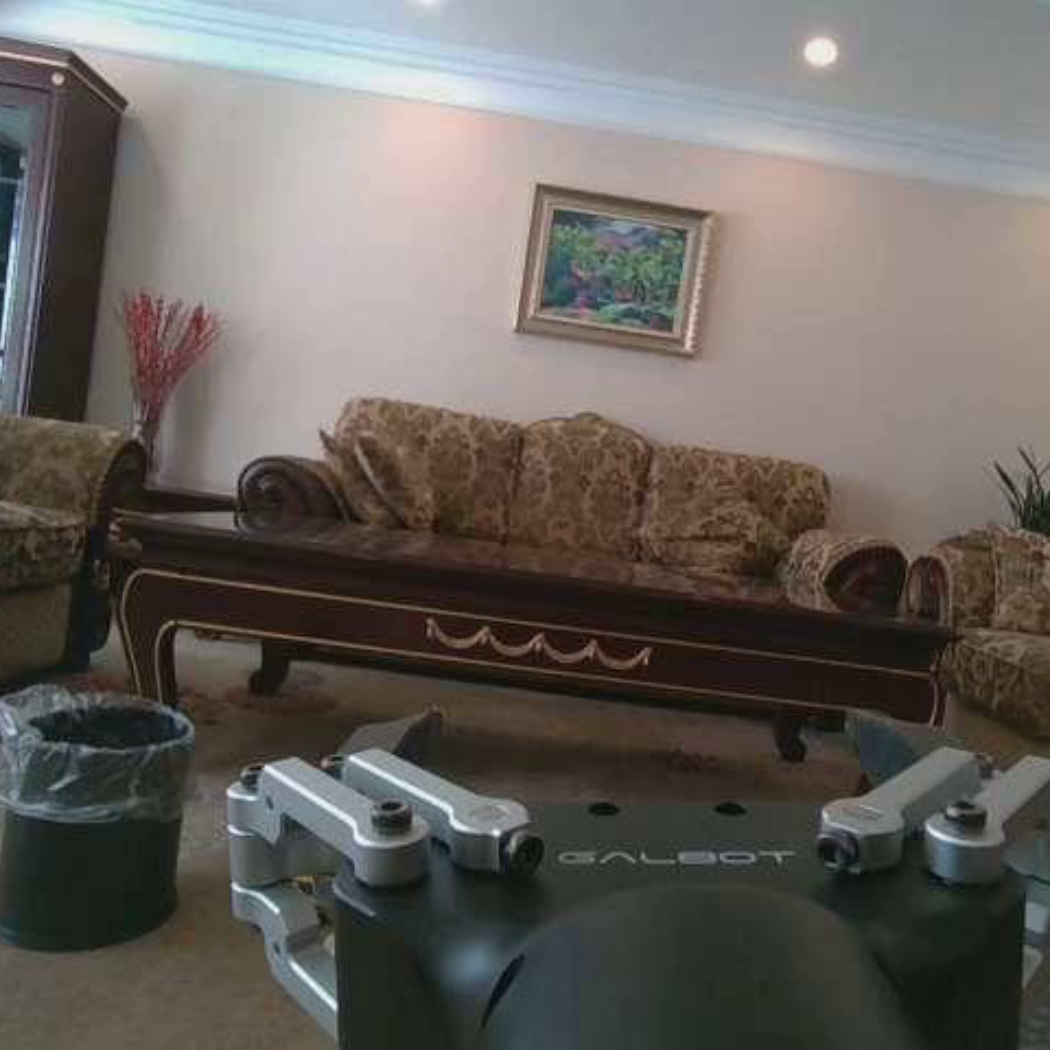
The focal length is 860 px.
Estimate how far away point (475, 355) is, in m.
3.744
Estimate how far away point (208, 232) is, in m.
3.672
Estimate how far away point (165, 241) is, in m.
3.663
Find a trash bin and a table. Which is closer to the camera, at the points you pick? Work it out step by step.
Trash bin: pixel (92, 817), depth ≈ 106.3 cm
Table: pixel (530, 615), depth ≈ 170.5 cm
Comparison: 106.3 < 170.5
Answer: trash bin
